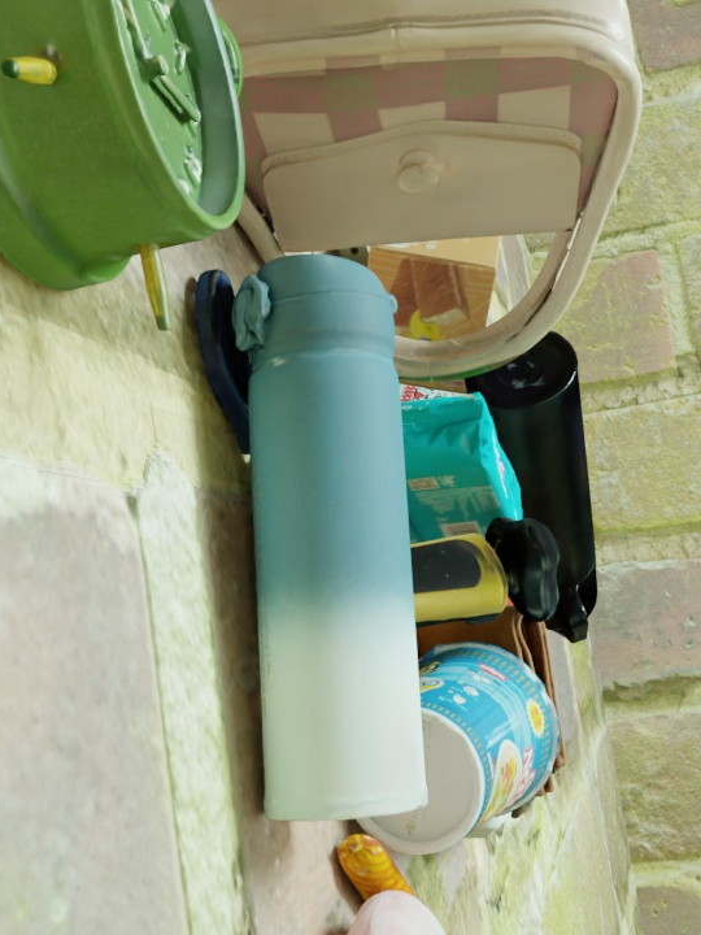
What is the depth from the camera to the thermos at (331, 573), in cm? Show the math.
Edges: (313, 256), (345, 820)
Physical size parallel to the image plane ≈ 22.5 cm
Size in the image = √((345 − 313)² + (820 − 256)²) = 565 px
Focal length ≈ 1190 px
Depth = focal length × physical size / size in the image = 1190 × 22.5 / 565 = 47.4 cm
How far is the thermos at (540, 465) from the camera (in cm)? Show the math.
Edges: (493, 370), (583, 640)
Physical size parallel to the image plane ≈ 18.6 cm
Size in the image = √((583 − 493)² + (640 − 370)²) = 285 px
Depth = focal length × physical size / size in the image = 1190 × 18.6 / 285 = 77.7 cm
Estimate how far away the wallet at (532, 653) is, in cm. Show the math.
Edges: (416, 629), (554, 792)
Physical size parallel to the image plane ≈ 12.7 cm
Size in the image = √((554 − 416)² + (792 − 629)²) = 214 px
Depth = focal length × physical size / size in the image = 1190 × 12.7 / 214 = 70.6 cm
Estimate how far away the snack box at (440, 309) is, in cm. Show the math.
Edges: (369, 268), (496, 268)
Physical size parallel to the image plane ≈ 8.1 cm
Size in the image = 496 − 369 = 127 px
Depth = focal length × physical size / size in the image = 1190 × 8.1 / 127 = 75.9 cm
